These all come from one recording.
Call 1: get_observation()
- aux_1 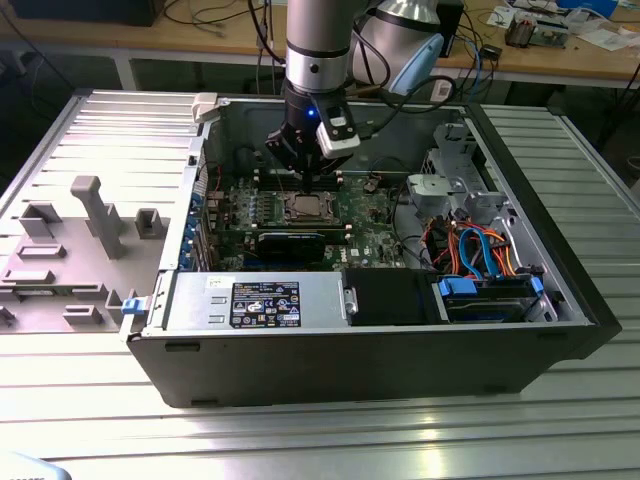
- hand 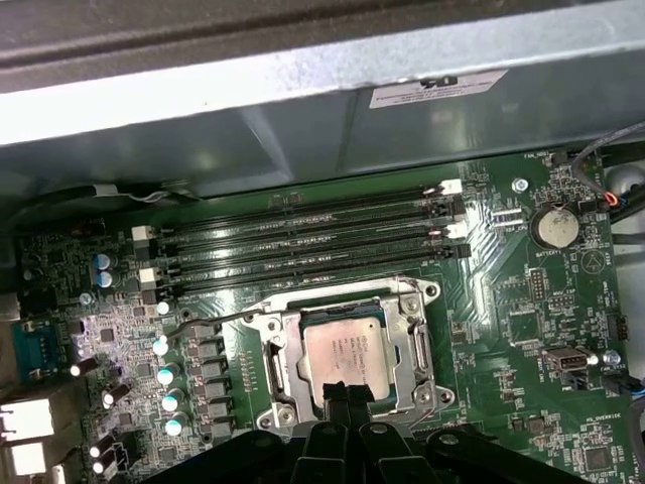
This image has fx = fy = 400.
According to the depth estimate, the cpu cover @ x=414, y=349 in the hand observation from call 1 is 8 in from the camera.
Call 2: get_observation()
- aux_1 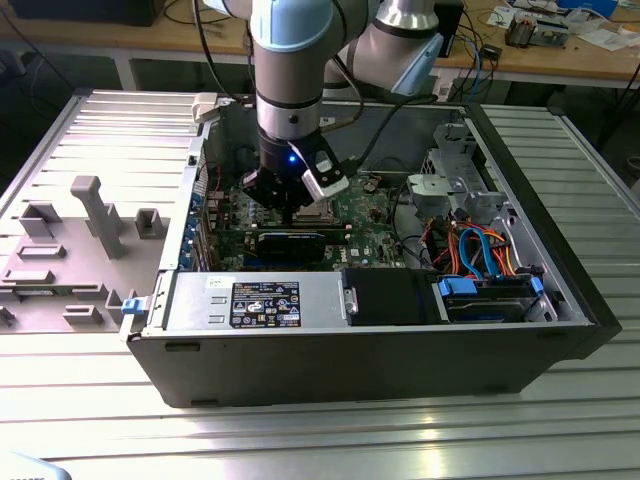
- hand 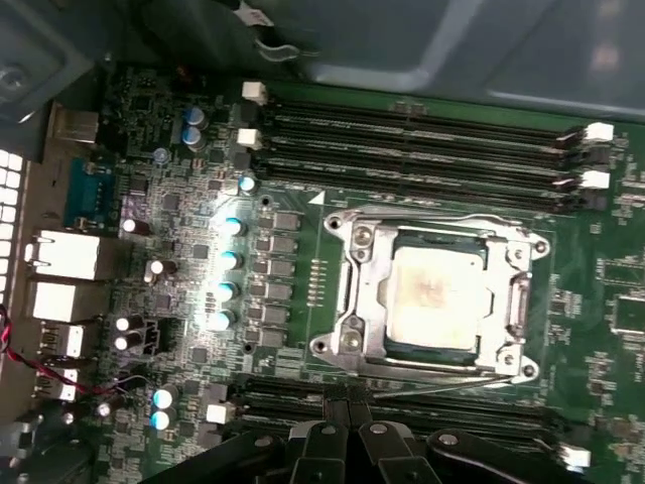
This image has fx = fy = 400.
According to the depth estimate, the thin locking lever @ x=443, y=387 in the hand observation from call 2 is 7 in from the camera.
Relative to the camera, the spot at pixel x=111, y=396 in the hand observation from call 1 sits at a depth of 8 in.
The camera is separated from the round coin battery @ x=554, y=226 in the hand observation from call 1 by 8 in.
